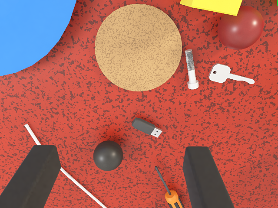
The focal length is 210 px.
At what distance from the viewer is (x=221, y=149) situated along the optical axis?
0.296m

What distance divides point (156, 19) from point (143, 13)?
15 mm

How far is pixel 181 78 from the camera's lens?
24.5cm

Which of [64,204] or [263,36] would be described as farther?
[64,204]

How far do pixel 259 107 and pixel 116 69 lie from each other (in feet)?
0.609

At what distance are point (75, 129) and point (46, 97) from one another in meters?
0.057

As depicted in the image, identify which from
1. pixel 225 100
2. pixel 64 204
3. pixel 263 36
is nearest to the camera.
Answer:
pixel 263 36

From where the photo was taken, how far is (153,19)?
21.0 cm

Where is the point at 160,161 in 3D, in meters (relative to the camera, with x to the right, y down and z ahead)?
(0.031, 0.085, 0.307)

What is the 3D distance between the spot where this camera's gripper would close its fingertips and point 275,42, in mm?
218

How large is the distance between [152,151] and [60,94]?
5.80 inches

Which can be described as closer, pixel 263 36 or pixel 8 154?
pixel 263 36

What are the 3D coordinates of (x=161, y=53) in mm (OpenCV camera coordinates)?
(24, -56, 227)

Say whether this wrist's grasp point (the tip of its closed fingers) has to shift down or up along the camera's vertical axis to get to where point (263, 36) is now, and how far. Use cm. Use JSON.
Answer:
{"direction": "up", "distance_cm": 10.0}

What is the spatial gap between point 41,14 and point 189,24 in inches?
5.84

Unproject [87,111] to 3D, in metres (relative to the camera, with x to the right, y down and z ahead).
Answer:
(-0.067, 0.010, 0.268)

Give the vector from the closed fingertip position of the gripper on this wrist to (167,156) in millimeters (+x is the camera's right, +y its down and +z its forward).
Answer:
(51, 49, 196)

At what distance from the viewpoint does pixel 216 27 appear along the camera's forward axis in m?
0.217

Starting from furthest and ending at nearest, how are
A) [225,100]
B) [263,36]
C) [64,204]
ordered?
1. [64,204]
2. [225,100]
3. [263,36]

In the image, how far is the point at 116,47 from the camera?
0.225 meters

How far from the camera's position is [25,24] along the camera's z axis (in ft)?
0.684

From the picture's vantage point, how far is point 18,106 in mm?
265

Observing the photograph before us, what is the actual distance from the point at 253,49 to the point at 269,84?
5.2 cm

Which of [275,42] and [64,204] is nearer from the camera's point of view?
[275,42]

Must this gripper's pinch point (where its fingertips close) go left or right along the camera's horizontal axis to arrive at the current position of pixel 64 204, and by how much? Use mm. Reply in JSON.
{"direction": "left", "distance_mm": 120}

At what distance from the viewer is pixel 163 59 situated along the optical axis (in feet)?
0.755

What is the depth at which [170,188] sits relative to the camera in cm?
33.5
